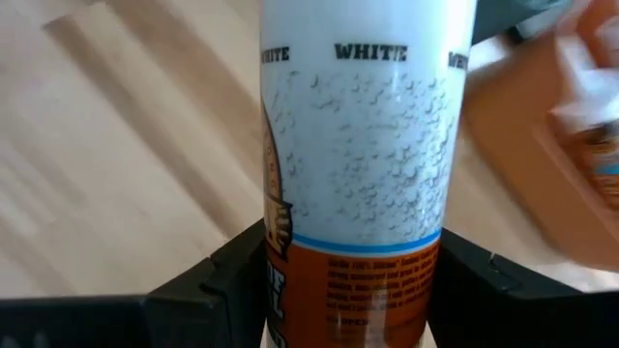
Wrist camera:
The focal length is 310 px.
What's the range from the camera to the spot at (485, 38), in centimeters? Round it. Approximately 26cm.
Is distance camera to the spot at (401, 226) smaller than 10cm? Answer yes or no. Yes.
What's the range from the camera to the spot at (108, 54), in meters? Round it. Approximately 0.23m.
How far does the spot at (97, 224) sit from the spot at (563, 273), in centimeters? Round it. Approximately 47cm.
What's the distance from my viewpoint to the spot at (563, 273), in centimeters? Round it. Approximately 36cm.
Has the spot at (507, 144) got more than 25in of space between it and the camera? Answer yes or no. No.
